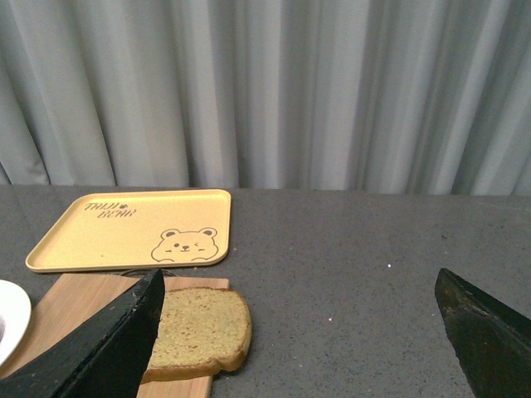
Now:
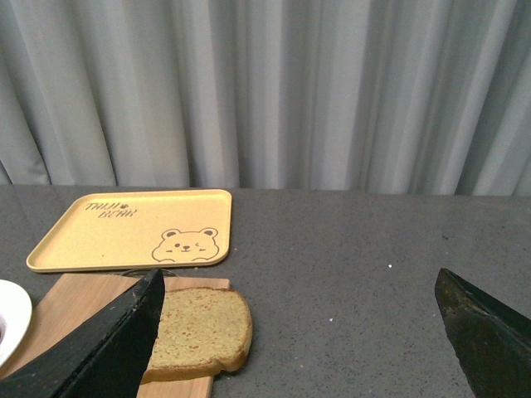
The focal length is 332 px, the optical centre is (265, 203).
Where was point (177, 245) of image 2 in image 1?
[176, 244]
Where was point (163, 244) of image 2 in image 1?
[163, 244]
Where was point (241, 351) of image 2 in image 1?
[241, 350]
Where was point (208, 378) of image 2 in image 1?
[207, 378]
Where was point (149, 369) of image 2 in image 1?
[149, 369]
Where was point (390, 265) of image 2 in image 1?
[389, 265]
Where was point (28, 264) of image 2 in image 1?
[27, 265]
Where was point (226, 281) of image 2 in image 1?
[226, 281]
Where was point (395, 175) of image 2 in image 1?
[394, 175]
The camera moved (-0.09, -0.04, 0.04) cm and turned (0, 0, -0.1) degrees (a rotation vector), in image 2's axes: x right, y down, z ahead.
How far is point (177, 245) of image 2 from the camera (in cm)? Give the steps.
Same point in image 1: (176, 244)
Lens distortion: small
Without the rotation = (176, 244) rotated by (0, 0, 0.1) degrees = (176, 244)
Parallax in x = 176 − 177 = -1 px, too small to triangulate
Depth by eye ≈ 53.9 cm
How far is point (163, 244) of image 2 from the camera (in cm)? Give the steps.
Same point in image 1: (163, 244)
Lens distortion: small
Without the rotation = (163, 244) rotated by (0, 0, 0.1) degrees = (163, 244)
Parallax in x = 163 − 163 = 0 px, too small to triangulate
Depth by eye ≈ 54.2 cm
